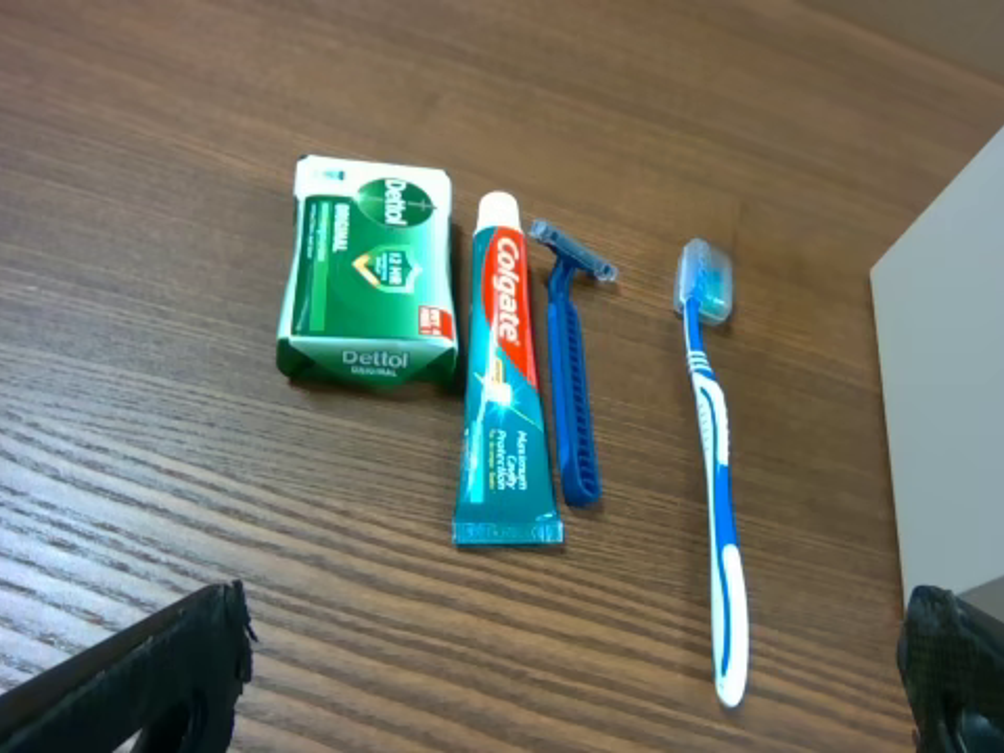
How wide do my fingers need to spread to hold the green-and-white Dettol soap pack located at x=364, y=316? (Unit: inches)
My estimate is 2.0in.
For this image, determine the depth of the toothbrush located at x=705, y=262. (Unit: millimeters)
The camera is 299mm from the toothbrush located at x=705, y=262.
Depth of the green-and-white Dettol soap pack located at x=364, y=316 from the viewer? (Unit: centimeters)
About 21.6cm.
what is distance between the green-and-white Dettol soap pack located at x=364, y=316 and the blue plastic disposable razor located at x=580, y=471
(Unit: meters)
I'd say 0.086m.
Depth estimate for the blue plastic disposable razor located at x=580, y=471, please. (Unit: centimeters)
Around 22.9cm.
